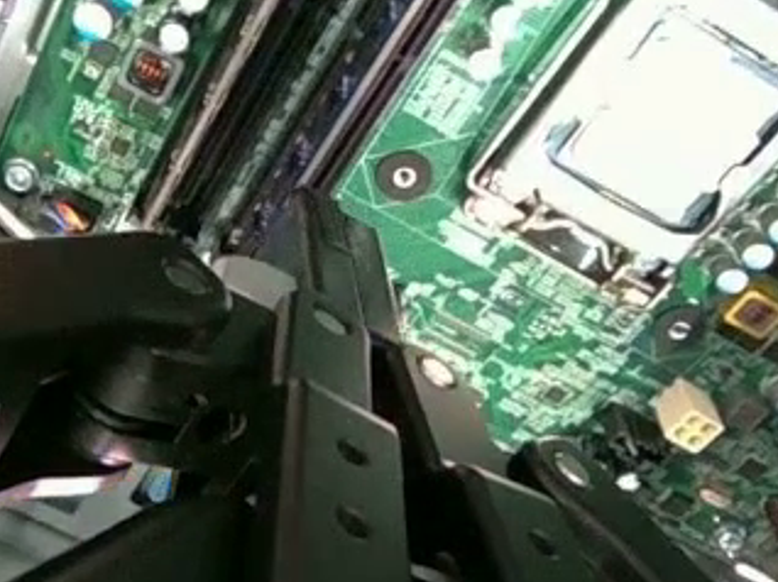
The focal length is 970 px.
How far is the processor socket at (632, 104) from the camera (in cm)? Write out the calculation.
Physical size ≈ 4.9 cm
Opposite edges: (557, 62), (763, 179)
Size in pixels = √((763 − 557)² + (179 − 62)²) = 237 px
Distance from the camera = focal length × physical size / size in pixels = 970 × 4.9 / 237 = 20.1 cm
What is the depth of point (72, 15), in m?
0.198
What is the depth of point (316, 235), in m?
0.155
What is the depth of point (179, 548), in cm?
8.3
